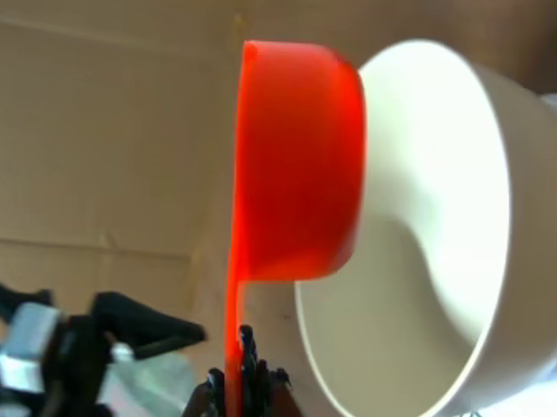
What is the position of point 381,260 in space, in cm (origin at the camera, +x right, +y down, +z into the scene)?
(5.9, 3.0, 31.9)

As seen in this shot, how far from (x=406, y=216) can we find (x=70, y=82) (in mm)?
755

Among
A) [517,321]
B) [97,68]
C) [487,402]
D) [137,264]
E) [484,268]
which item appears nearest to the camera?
[517,321]

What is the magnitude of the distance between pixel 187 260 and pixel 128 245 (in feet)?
0.39

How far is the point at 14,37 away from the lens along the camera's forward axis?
0.86 meters

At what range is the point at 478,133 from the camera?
274 millimetres

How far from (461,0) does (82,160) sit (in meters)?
0.73

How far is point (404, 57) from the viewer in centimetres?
24.3

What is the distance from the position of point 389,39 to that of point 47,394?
1.234ft

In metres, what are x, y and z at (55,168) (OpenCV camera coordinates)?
(-0.396, -0.071, 0.929)

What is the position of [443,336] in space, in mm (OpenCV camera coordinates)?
(83, 65, 282)

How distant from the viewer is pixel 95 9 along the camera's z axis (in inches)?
34.68

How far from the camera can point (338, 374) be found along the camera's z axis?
10.83 inches

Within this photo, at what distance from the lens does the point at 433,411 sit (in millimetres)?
190

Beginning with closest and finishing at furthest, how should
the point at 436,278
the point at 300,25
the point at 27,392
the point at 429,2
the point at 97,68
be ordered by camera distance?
1. the point at 436,278
2. the point at 27,392
3. the point at 429,2
4. the point at 300,25
5. the point at 97,68

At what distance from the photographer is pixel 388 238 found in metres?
0.32

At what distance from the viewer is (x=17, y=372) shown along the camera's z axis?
306 mm

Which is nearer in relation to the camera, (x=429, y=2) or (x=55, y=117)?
(x=429, y=2)

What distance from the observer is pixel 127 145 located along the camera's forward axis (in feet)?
3.13

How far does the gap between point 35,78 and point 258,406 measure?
933mm

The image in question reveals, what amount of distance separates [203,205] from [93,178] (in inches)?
8.28

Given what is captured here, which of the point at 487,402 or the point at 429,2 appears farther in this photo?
the point at 429,2

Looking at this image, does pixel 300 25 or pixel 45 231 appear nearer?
pixel 300 25
